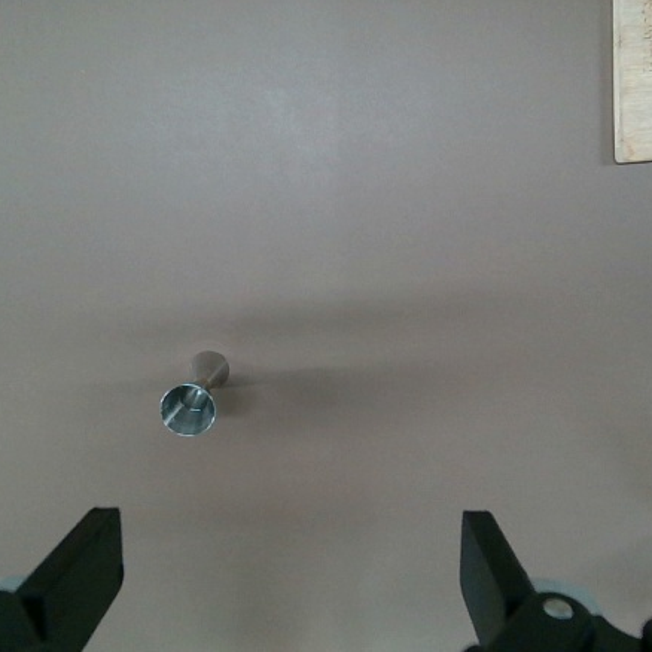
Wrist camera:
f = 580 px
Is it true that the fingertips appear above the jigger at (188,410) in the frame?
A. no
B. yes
A.
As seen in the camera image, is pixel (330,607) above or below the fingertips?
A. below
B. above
A.
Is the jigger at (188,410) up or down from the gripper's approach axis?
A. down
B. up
A.
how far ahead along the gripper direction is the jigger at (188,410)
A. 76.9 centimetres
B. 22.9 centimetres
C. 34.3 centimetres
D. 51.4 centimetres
C.
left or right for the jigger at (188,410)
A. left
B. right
A.
